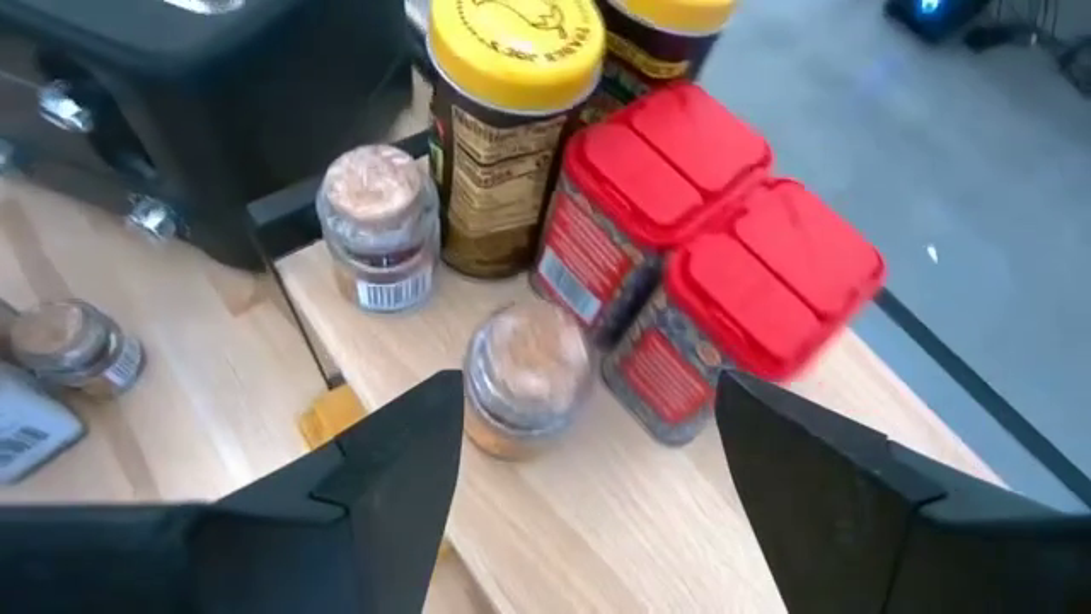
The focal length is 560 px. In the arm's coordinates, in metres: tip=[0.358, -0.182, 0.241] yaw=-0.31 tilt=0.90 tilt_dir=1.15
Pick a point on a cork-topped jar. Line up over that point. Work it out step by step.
Cork-topped jar: pixel (377, 202)
Where the gripper would land: (534, 504)
Offset right in the image ≈ -0.058 m
Offset up in the image ≈ 0.077 m
Image right, in the arm's axes = (cos(yaw), sin(yaw)) = (cos(-0.31), sin(-0.31)) = (0.952, -0.305)
Image up, in the arm's axes = (-sin(yaw), cos(yaw)) = (0.305, 0.952)
Move = offset right * image right + offset up * image up = -0.058 * (0.952, -0.305) + 0.077 * (0.305, 0.952) = (-0.032, 0.091) m
New position = tip + move = (0.358, -0.182) + (-0.032, 0.091) = (0.326, -0.091) m
Length of the move = sqrt((-0.032)^2 + 0.091^2) = 0.096 m
Lined up before moving (within 0.02 m)? 0.096 >= 0.02, so no
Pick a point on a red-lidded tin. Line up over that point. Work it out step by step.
Red-lidded tin: pixel (665, 167)
Where the gripper would land: (534, 504)
Offset right in the image ≈ 0.029 m
Offset up in the image ≈ 0.083 m
Image right, in the arm's axes = (cos(yaw), sin(yaw)) = (cos(-0.31), sin(-0.31)) = (0.952, -0.305)
Image up, in the arm's axes = (-sin(yaw), cos(yaw)) = (0.305, 0.952)
Move = offset right * image right + offset up * image up = 0.029 * (0.952, -0.305) + 0.083 * (0.305, 0.952) = (0.053, 0.070) m
New position = tip + move = (0.358, -0.182) + (0.053, 0.070) = (0.411, -0.112) m
Length of the move = sqrt(0.053^2 + 0.070^2) = 0.088 m
Lined up before moving (within 0.02 m)? 0.088 >= 0.02, so no
